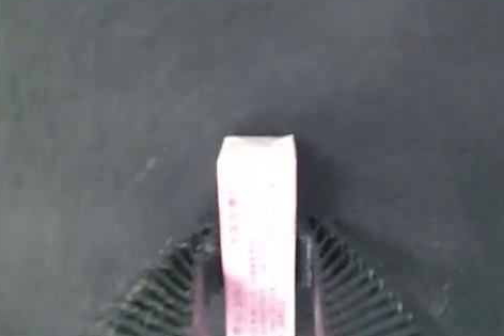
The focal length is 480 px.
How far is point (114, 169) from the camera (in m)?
0.115
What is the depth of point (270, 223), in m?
0.109
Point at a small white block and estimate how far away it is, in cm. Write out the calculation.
Position in the image: (256, 184)
Opposite edges: (222, 262), (295, 262)
Apparent span = 295 - 222 = 73 px
True span: about 1.7 cm
Depth = focal length * true span / apparent span = 480 * 1.7 / 73 = 11.2 cm
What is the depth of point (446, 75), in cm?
12.1
